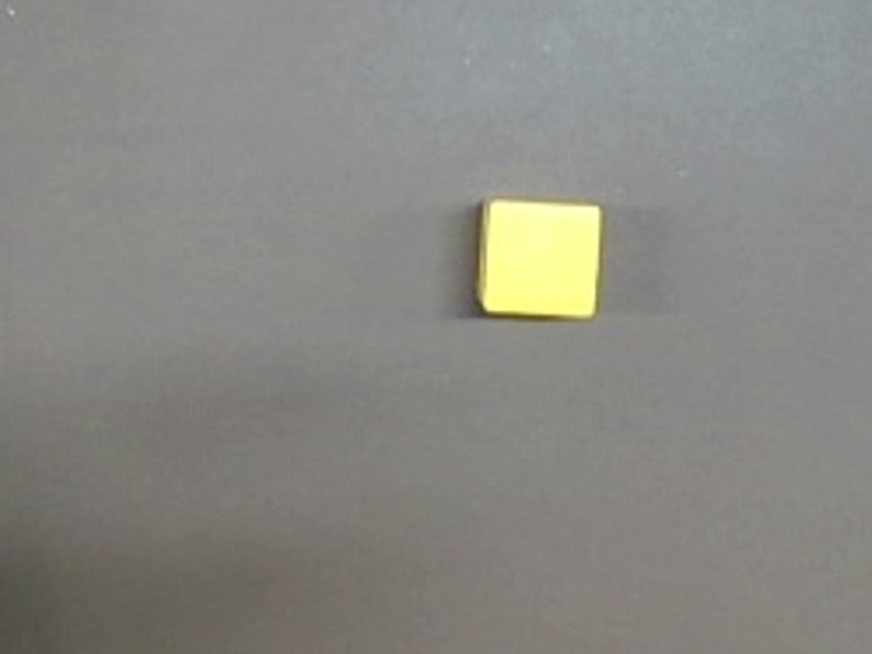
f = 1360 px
how wide the block near (537, 243) is?
Around 54 mm across.

